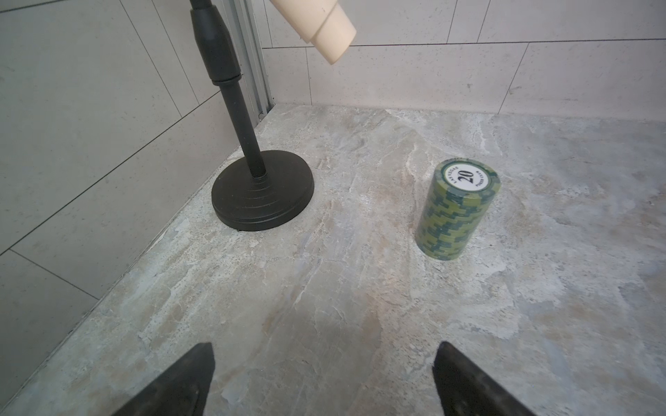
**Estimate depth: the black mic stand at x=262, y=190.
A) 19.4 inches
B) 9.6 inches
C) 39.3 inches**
B

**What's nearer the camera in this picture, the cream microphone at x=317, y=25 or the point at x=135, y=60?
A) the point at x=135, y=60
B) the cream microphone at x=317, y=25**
B

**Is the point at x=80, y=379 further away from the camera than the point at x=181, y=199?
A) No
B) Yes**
A

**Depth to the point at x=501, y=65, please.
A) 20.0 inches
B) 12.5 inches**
B

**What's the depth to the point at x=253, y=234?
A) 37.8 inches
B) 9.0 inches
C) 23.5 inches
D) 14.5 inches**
B

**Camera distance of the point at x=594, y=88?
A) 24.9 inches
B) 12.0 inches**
B

